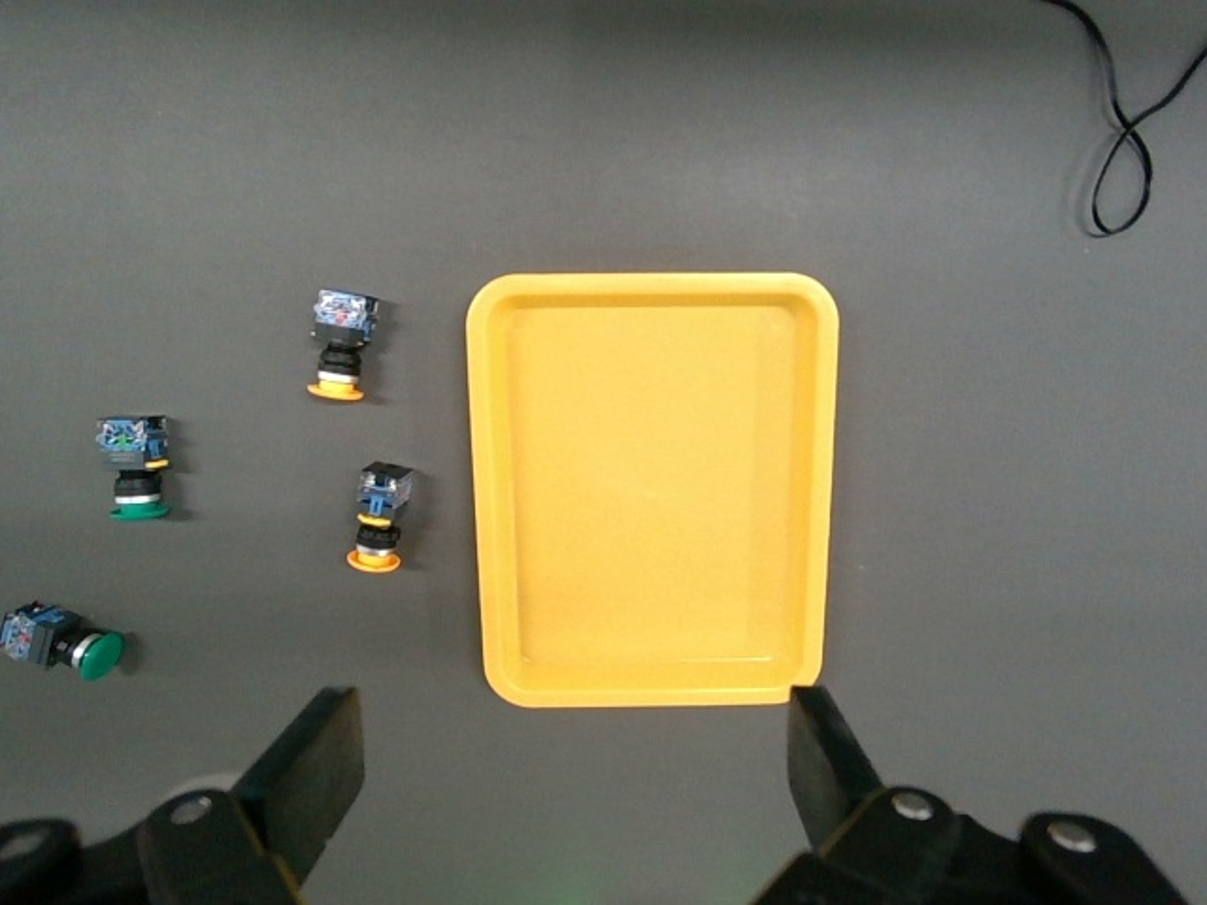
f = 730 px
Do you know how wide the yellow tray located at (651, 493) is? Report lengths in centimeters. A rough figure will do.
I'd say 27cm.
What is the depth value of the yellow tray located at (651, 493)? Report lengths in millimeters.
The yellow tray located at (651, 493) sits about 569mm away.
